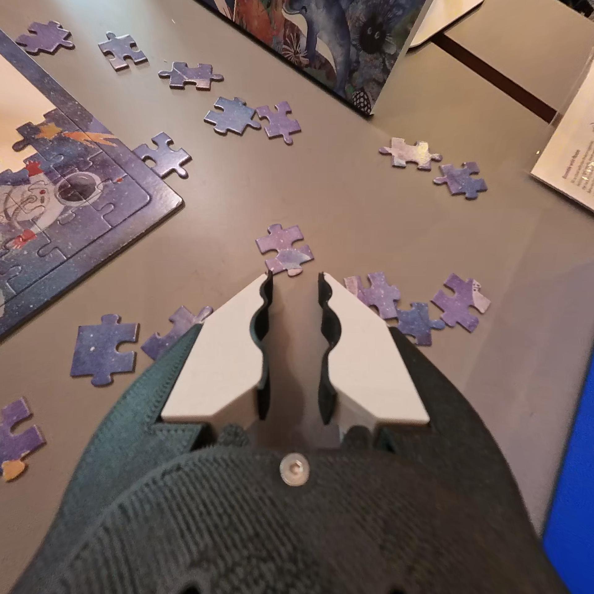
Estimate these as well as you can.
**Question:** Could you estimate how far the surface at (26,142) is from the camera? A rough figure will do. Use a full sentence.
**Answer:** In camera coordinates, the surface at (26,142) has a depth of 17cm.

**Question:** What depth would a depth sensor at the camera report for the surface at (34,318)? A rough figure will do. Use a full sentence.
**Answer:** In camera coordinates, the surface at (34,318) has a depth of 14cm.

**Question:** what depth is the surface at (527,408) at
A rough figure will do. Use a full sentence.
**Answer:** From the viewpoint of this photo, the surface at (527,408) is 15cm away.

**Question:** distance camera the surface at (200,272)
A rough figure will do. Use a full sentence.
**Answer:** From where the picture was taken, the surface at (200,272) is about 16cm away.

**Question:** So how far away from us is the surface at (378,134) in this picture? A rough figure will do. Use a full sentence.
**Answer:** The surface at (378,134) appears at a camera distance of 20cm.

**Question:** Who's farther from the camera here, the surface at (13,353) or the surface at (47,42)? Use a full sentence.
**Answer:** Comparing how far the surface at (13,353) and the surface at (47,42) are from the camera, the farther is the surface at (47,42).

**Question:** Find the real distance, not the image one, between the surface at (527,408) and the surface at (378,134). A rough figure will do. Use a full sentence.
**Answer:** From the surface at (527,408) to the surface at (378,134) it is 22cm.

